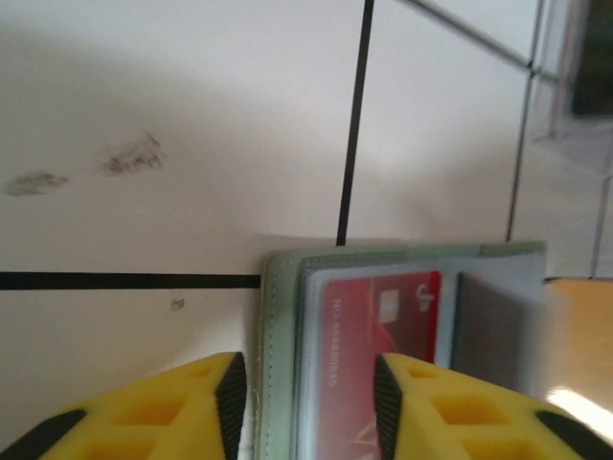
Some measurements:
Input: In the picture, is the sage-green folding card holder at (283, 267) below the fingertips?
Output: No.
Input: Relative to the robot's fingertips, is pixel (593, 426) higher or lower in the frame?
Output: In the frame, pixel (593, 426) appears lower than the robot's fingertips.
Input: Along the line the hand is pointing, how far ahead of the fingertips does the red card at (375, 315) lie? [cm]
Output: Roughly 3.0 centimeters ahead of the tips.
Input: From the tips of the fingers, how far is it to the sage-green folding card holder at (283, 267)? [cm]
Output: 2.9 centimeters, roughly.
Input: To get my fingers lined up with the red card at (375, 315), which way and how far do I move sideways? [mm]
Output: 22 millimeters right, roughly.
